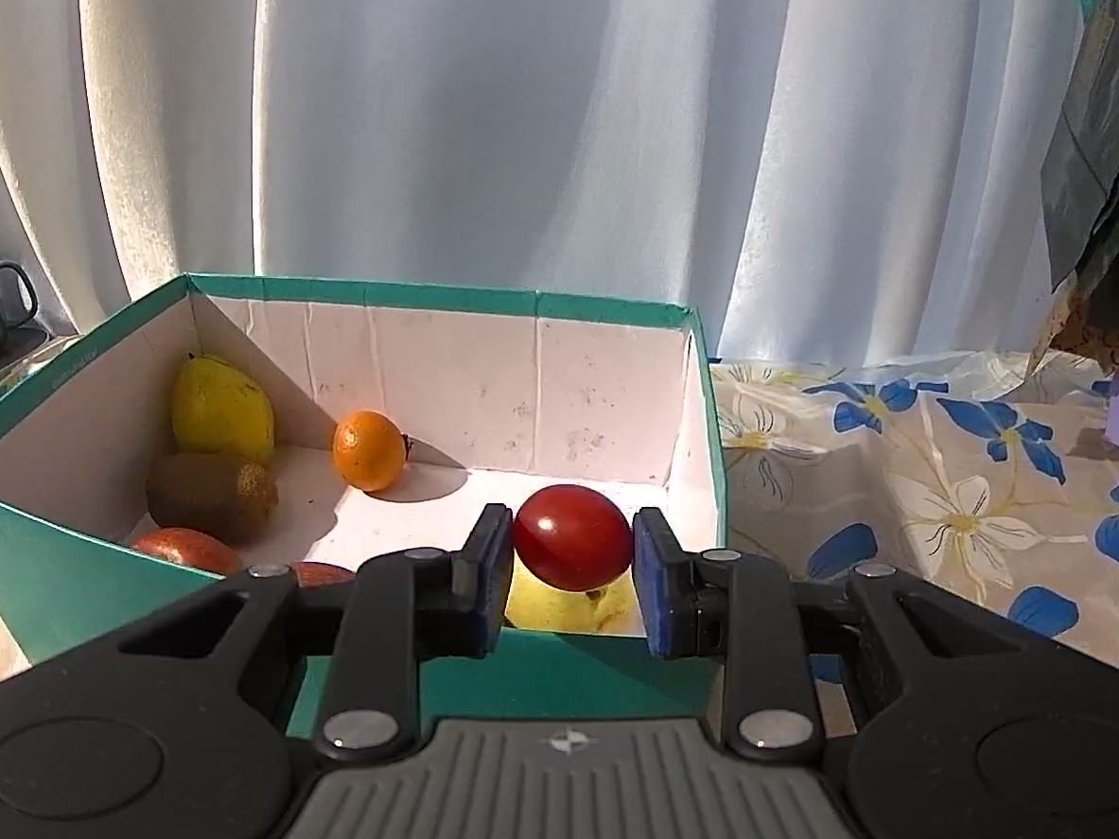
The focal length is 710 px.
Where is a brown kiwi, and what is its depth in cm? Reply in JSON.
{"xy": [216, 493], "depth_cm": 30.7}
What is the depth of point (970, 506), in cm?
36.7
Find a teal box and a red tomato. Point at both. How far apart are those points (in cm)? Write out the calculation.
Teal box: pixel (515, 390), depth ≈ 36.6 cm
Red tomato: pixel (572, 535), depth ≈ 13.0 cm
Gap in the image plane ≈ 3.2 cm
Depth gap = 36.6 − 13.0 = 23.6 cm
Straight-line distance = √(gap in the image plane² + depth gap²) = √(3.2² + 23.6²) = 23.8 cm
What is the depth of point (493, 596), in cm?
10.3
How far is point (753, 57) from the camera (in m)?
0.421
